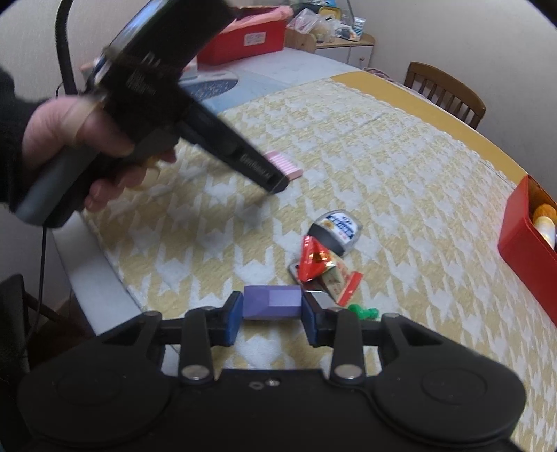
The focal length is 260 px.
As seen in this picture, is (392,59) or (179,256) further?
(392,59)

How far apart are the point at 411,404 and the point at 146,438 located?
5.4cm

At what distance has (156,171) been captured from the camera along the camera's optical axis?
0.183 metres

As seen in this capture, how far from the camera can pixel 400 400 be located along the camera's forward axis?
0.043 metres

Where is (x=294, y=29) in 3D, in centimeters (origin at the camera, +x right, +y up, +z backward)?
(6.6, 64.9, -61.3)

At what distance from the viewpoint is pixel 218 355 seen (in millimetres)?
162

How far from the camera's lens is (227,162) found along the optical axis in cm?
14.2

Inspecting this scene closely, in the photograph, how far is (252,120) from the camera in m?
0.346

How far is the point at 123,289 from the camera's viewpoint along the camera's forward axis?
7.19 inches

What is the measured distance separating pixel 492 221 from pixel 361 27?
110.4 centimetres

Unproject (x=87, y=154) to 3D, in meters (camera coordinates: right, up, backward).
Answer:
(-0.111, 0.050, -0.120)

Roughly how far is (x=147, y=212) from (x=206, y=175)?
0.076m

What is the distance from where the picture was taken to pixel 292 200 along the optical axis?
25.2 cm

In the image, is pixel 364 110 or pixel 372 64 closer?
pixel 364 110

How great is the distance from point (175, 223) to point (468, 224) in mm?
337

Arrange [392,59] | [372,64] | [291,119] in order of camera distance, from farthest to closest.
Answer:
1. [372,64]
2. [392,59]
3. [291,119]

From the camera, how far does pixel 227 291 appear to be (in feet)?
0.625

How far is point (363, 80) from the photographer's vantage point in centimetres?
52.3

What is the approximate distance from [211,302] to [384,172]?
9.93 inches

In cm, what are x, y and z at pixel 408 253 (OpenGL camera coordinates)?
(12.9, -1.6, -22.4)

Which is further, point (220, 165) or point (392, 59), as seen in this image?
point (392, 59)

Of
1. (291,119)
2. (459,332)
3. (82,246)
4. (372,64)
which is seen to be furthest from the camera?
(372,64)

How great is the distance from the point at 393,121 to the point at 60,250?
51.3 centimetres
